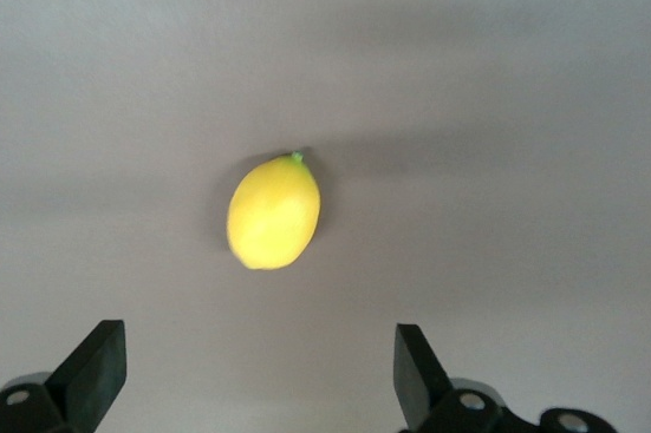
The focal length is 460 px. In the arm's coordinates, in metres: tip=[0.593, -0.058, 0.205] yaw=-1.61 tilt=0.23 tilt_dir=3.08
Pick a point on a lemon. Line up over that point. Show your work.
Lemon: at (274, 209)
Going straight down, the gripper lands at: (274, 197)
Error right in the picture ~ 0.000 m
Error up in the picture ~ -0.008 m
Picture right, in the arm's axes = (cos(yaw), sin(yaw)) = (cos(-1.61), sin(-1.61)) = (-0.039, -0.999)
Picture up, in the arm's axes = (-sin(yaw), cos(yaw)) = (0.999, -0.039)
Move = error right * picture right + error up * picture up = 0.000 * (-0.039, -0.999) + (-0.008) * (0.999, -0.039) = (-0.008, 0.000) m
New position = tip + move = (0.593, -0.058) + (-0.008, 0.000) = (0.585, -0.058) m
Length of the move = sqrt((-0.008)**2 + 0.000**2) = 0.008 m
Lined up to begin with (within 0.02 m)? 0.008 < 0.02, so yes
